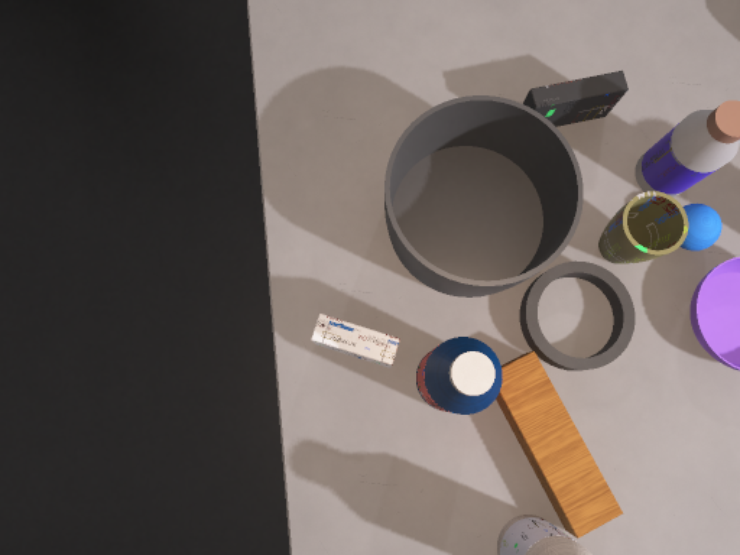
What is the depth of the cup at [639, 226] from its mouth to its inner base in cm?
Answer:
8
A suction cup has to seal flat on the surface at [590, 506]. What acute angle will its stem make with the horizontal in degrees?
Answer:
90
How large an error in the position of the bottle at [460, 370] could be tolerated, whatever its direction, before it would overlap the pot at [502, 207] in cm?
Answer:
4
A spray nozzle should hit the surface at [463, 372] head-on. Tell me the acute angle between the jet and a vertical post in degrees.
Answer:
0
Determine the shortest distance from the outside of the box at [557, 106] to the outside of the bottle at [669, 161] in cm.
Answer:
5
